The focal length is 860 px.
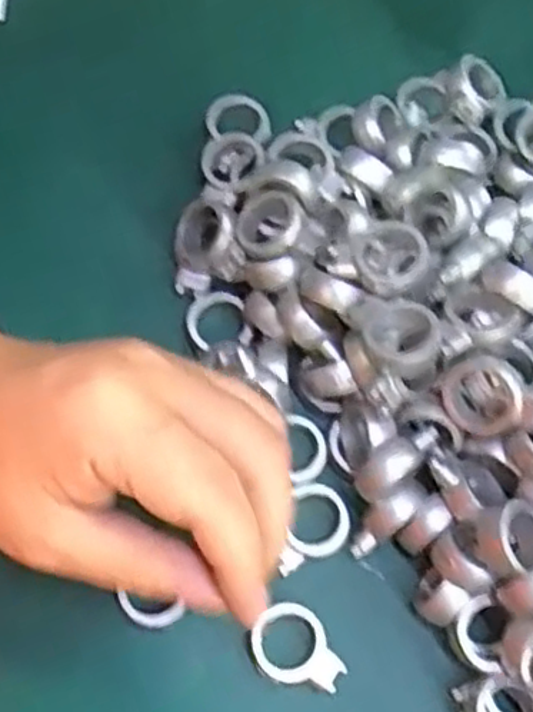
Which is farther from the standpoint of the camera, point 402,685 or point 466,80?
point 466,80

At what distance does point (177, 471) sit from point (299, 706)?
13.8 centimetres

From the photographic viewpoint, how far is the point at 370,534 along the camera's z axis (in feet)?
1.009

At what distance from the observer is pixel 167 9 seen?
1.320ft

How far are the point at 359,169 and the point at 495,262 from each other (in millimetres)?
67

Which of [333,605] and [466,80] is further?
[466,80]

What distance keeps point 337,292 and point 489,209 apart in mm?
74

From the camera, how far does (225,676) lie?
1.034ft

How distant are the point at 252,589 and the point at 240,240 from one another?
0.465 feet

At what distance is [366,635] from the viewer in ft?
1.034

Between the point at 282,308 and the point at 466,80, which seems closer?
the point at 282,308

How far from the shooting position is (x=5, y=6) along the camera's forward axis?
15.24 inches

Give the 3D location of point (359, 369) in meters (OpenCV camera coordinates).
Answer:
(0.033, 0.005, 0.308)

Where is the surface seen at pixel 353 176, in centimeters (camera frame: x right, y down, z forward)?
(3.4, -7.0, 33.8)

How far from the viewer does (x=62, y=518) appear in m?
0.232

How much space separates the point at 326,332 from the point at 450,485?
0.229 ft

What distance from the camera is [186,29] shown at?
402 millimetres

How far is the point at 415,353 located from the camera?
0.285 m

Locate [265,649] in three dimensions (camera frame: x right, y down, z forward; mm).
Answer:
(-1, 101, 294)

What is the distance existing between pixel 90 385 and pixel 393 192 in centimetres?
16.3

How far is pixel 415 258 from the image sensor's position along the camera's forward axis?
30.2cm
